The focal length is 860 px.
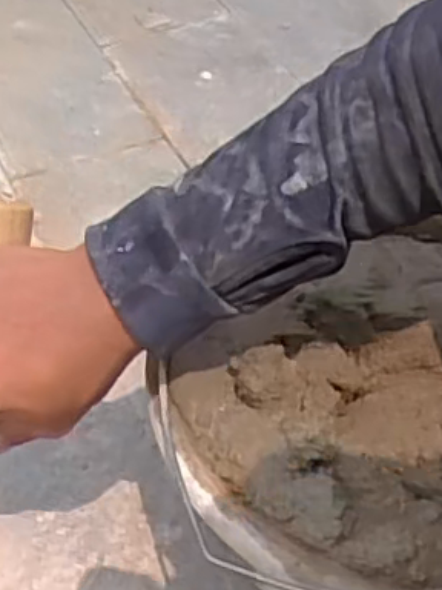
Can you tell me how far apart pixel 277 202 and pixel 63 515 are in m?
0.28

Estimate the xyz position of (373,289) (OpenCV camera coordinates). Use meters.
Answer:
(0.083, -0.002, 0.486)

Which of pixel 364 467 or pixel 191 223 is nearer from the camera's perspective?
pixel 191 223

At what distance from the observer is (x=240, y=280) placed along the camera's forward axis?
0.35 metres

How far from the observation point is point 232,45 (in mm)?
897

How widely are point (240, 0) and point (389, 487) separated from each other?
685 mm

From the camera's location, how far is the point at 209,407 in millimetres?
409

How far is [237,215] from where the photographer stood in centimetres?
34.7

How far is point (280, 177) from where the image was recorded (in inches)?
13.62

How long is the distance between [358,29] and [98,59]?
26.9cm

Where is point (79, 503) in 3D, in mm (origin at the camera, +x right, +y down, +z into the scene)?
(-92, 135, 544)

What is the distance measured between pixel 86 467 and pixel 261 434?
0.20m

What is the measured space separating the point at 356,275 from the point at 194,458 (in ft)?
0.51

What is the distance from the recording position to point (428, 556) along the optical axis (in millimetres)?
366

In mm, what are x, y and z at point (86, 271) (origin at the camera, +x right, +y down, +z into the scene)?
(-57, -10, 360)

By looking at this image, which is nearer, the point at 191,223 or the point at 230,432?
the point at 191,223

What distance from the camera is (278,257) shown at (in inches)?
13.93

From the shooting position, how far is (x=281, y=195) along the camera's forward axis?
346 millimetres

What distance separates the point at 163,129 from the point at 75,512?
397mm

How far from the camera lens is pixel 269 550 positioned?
1.214 feet
